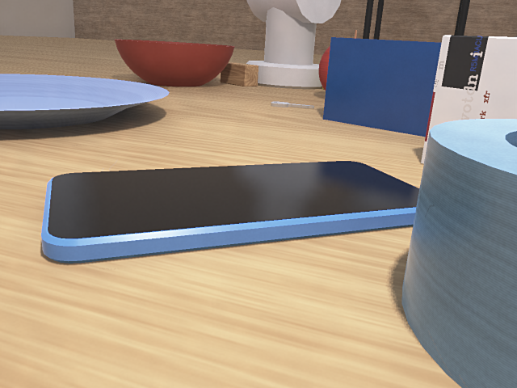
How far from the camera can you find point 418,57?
37.8cm

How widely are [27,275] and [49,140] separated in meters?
0.186

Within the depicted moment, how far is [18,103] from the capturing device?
40.9 cm

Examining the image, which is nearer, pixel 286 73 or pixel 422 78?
pixel 422 78

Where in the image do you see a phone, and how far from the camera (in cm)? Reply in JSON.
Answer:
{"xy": [216, 208], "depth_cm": 17.3}

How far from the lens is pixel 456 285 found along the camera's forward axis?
100 millimetres

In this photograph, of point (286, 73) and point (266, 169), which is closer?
point (266, 169)

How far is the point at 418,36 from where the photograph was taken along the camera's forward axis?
116.10 inches

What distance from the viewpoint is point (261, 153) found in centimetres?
29.6

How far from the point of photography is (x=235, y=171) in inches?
8.75

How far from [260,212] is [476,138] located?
80 millimetres

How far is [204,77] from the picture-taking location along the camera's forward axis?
644 millimetres

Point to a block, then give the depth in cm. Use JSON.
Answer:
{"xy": [240, 74], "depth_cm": 71.1}

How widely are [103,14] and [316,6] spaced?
3454mm

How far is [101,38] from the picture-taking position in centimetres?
375.4

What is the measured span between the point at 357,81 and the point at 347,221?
10.65 inches

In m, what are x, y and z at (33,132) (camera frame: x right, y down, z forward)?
(-0.154, -0.042, 0.318)

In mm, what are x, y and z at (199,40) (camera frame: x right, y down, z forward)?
(-437, -1149, 3465)
